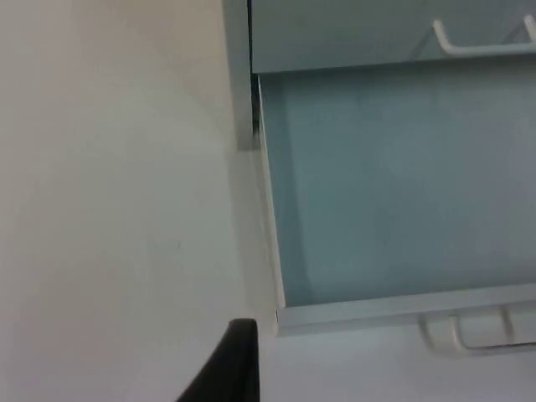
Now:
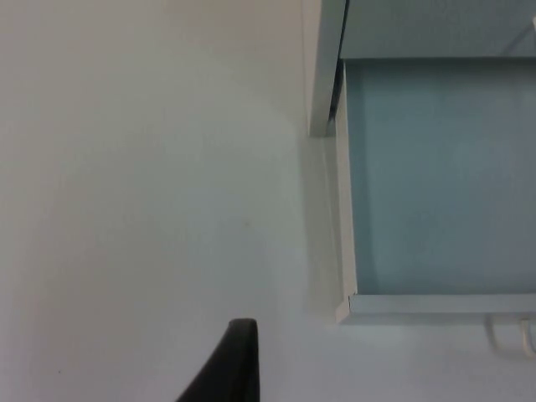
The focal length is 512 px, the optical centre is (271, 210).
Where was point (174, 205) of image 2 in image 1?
[101, 232]
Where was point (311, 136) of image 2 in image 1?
[240, 150]
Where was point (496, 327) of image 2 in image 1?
[430, 325]
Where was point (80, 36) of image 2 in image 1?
out of view
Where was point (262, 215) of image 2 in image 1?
[193, 234]
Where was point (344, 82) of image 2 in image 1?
[260, 96]
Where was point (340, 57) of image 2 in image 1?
[253, 72]
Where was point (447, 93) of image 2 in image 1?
[367, 99]
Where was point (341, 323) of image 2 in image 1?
[278, 337]
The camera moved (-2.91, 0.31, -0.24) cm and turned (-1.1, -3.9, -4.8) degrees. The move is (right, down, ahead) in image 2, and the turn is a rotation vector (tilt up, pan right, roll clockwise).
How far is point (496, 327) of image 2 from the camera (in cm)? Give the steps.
In image 1: (430, 325)
Lens distortion: small
Corrected for the turn = (430, 325) rotated by (1.1, 3.9, 4.8) degrees = (458, 332)
Shift in x = 458 - 496 = -38 px
Pixels from centre = 458 - 271 = 187 px
Depth = (focal length * move right - pixels from centre * move ahead) / shift = (512 * (-2.91) - 187 * (-0.24)) / (-38) = (-1489.92 - (-44.88)) / (-38) = -1445.04 / (-38) = 38.0 cm
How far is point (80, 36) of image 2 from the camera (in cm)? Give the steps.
In image 1: out of view, so can't triangulate
Estimated depth: about 52.2 cm
